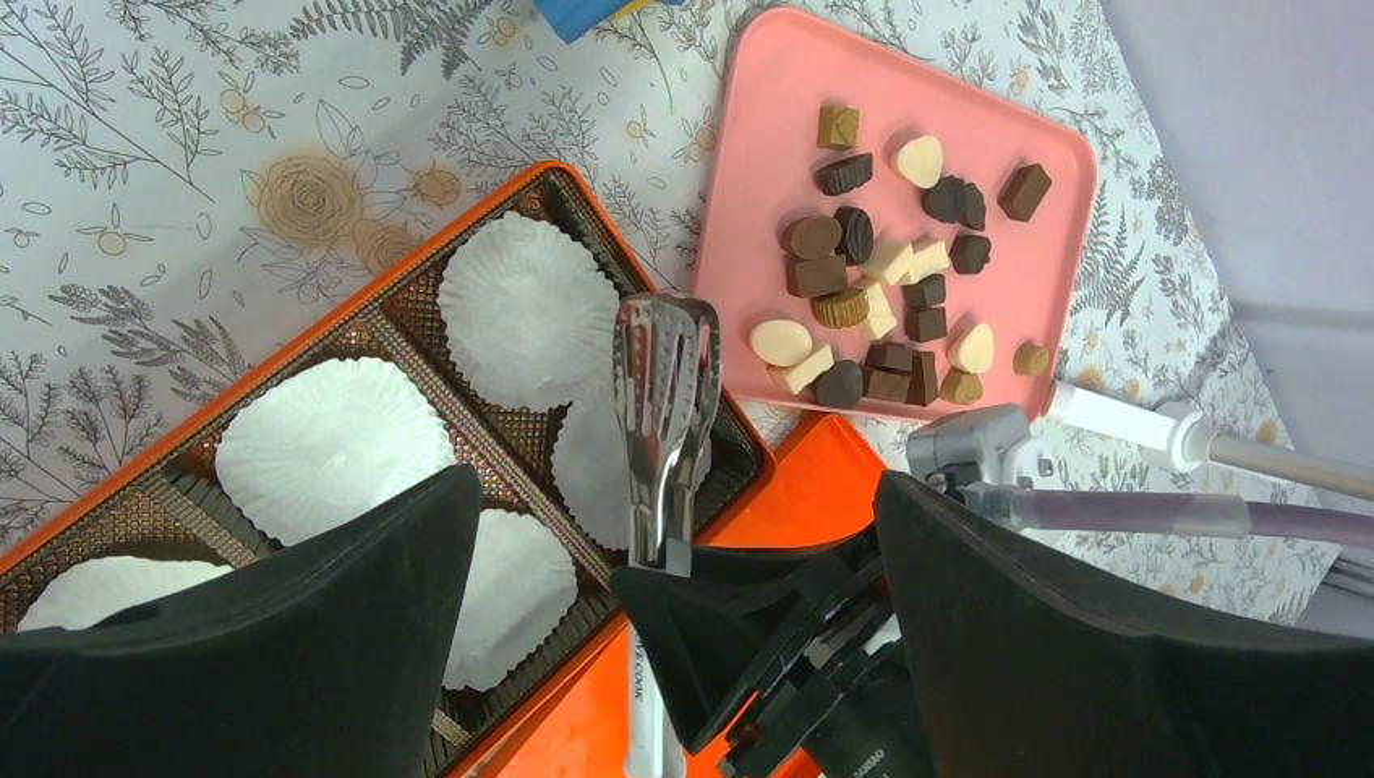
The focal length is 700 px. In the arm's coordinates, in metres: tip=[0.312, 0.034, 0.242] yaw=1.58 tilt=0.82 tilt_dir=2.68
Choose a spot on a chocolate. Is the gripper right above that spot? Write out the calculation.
Chocolate: pixel (883, 276)
Where the gripper would land: (495, 371)
Offset right in the picture ≈ 0.233 m
Offset up in the picture ≈ 0.047 m
Picture right, in the arm's axes = (cos(yaw), sin(yaw)) = (cos(1.58), sin(1.58)) = (-0.009, 1.000)
Picture up, in the arm's axes = (-sin(yaw), cos(yaw)) = (-1.000, -0.009)
Move = offset right × picture right + offset up × picture up = 0.233 × (-0.009, 1.000) + 0.047 × (-1.000, -0.009) = (-0.049, 0.233) m
Target = tip + move = (0.312, 0.034) + (-0.049, 0.233) = (0.263, 0.267) m
Distance to move = √((-0.049)² + 0.233²) = 0.238 m
Lined up (within 0.02 m)? 0.238 ≥ 0.02, so no
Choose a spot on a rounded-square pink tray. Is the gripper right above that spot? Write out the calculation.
Rounded-square pink tray: pixel (762, 146)
Where the gripper would land: (495, 371)
Offset right in the picture ≈ 0.159 m
Offset up in the picture ≈ 0.121 m
Picture right, in the arm's axes = (cos(yaw), sin(yaw)) = (cos(1.58), sin(1.58)) = (-0.009, 1.000)
Picture up, in the arm's axes = (-sin(yaw), cos(yaw)) = (-1.000, -0.009)
Move = offset right × picture right + offset up × picture up = 0.159 × (-0.009, 1.000) + 0.121 × (-1.000, -0.009) = (-0.122, 0.158) m
Target = tip + move = (0.312, 0.034) + (-0.122, 0.158) = (0.190, 0.192) m
Distance to move = √((-0.122)² + 0.158²) = 0.200 m
Lined up (within 0.02 m)? 0.200 ≥ 0.02, so no
